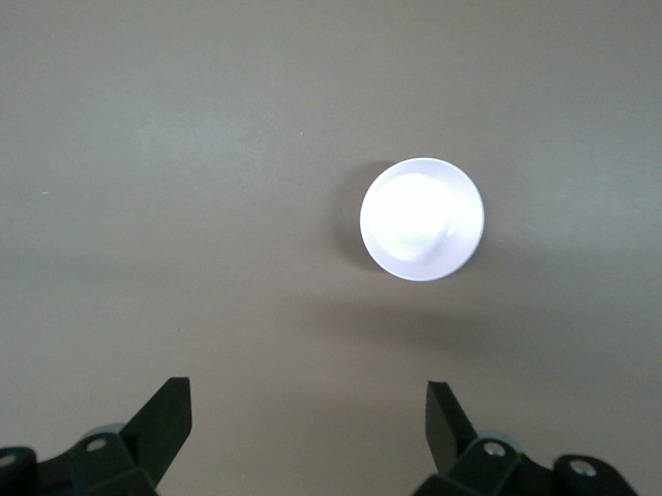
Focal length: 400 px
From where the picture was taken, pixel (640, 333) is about 445 mm away.
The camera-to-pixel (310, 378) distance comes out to 460 mm.
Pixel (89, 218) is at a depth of 440 mm.
